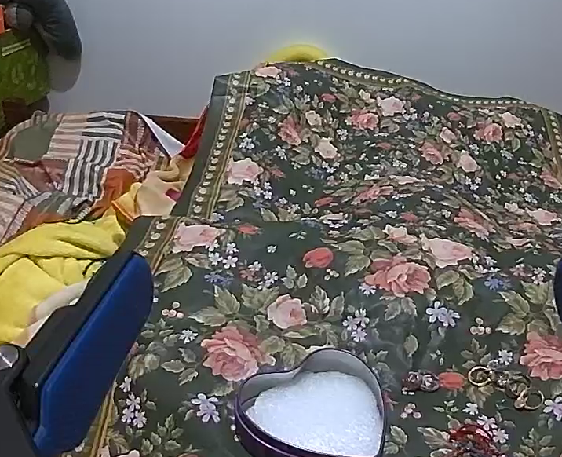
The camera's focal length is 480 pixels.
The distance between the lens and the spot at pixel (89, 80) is 174.1 cm.
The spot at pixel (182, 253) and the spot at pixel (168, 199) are 25.5 cm apart.
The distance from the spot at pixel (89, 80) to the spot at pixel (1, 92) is 41.9 cm.
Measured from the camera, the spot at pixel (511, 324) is 39.3 cm away.
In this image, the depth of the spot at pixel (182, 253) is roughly 48.1 cm.
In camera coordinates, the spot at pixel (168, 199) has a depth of 71.7 cm.
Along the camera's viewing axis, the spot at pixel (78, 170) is 103.0 cm out.
